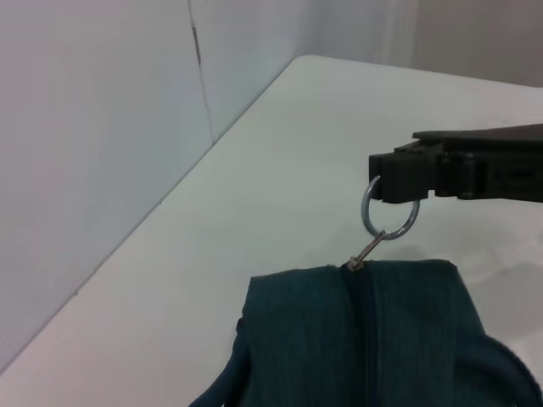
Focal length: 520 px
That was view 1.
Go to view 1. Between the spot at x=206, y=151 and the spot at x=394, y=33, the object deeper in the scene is the spot at x=394, y=33.
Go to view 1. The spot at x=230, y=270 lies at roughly 48 centimeters from the camera.
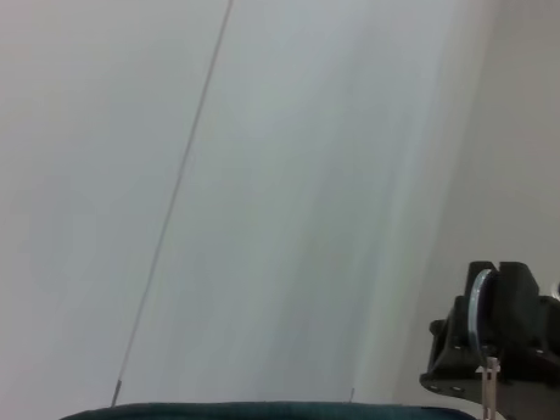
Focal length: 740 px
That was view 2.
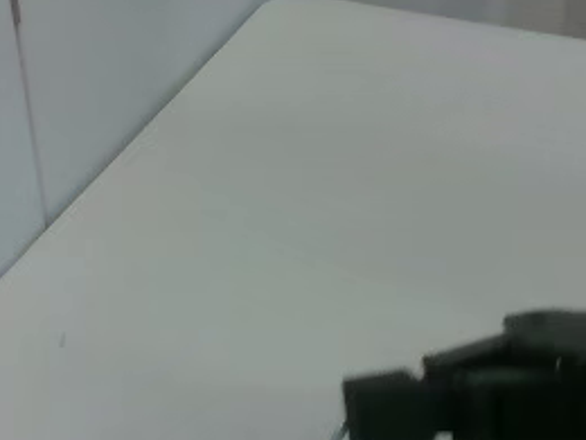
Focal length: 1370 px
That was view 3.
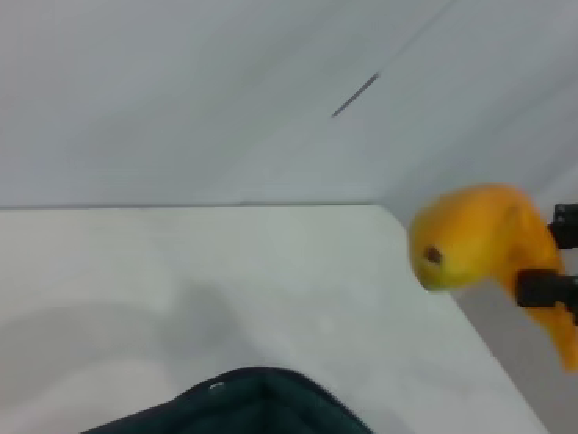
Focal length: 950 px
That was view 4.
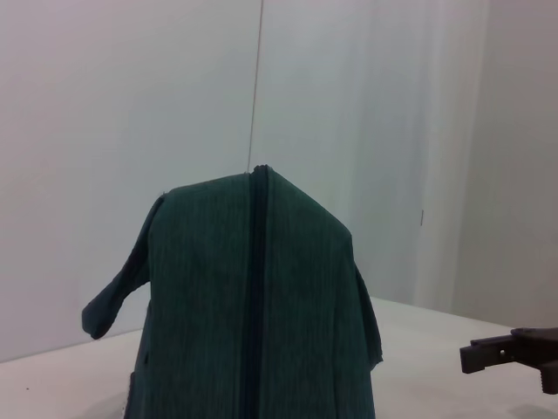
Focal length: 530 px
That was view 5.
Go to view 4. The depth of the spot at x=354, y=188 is 83 centimeters.
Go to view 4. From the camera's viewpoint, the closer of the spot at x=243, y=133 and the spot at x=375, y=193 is the spot at x=243, y=133.
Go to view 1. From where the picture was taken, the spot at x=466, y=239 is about 50 centimeters away.
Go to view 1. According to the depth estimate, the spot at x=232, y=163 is 59 centimeters from the camera.
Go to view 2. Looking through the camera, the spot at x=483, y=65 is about 148 centimeters away.
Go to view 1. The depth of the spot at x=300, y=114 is 66 centimeters.
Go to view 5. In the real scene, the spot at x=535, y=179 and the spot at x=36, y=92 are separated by 131 centimeters, point to point.
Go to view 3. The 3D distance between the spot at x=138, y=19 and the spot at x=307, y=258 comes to 15 centimeters.
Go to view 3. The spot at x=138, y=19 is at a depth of 66 centimeters.
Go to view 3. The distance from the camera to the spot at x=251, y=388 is 54 centimeters.
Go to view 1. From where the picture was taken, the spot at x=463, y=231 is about 50 centimeters away.
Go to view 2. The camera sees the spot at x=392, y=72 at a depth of 104 centimeters.
